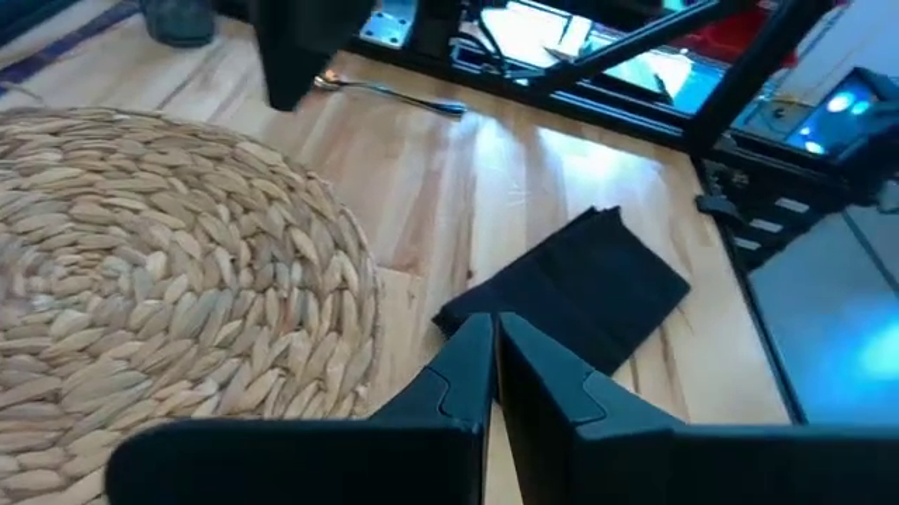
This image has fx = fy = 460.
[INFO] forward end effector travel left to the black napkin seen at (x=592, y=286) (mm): 261
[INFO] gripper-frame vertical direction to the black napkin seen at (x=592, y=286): down
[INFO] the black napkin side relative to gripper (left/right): right
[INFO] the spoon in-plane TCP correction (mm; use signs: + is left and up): 14, 38
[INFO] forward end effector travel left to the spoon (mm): 444
